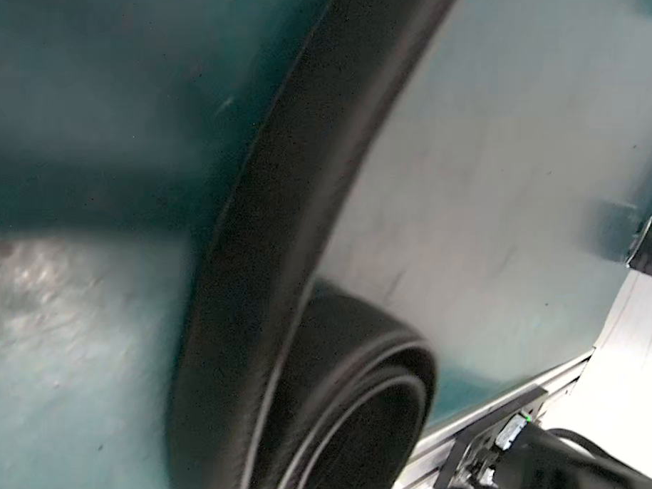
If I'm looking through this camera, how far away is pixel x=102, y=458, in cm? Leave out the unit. 12.0
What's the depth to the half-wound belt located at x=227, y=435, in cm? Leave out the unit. 12.2
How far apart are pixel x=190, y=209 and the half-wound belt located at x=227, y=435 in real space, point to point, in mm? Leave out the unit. 57
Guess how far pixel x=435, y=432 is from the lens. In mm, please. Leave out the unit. 367
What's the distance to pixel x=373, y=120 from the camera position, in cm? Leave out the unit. 11.2
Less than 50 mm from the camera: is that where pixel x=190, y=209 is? No.
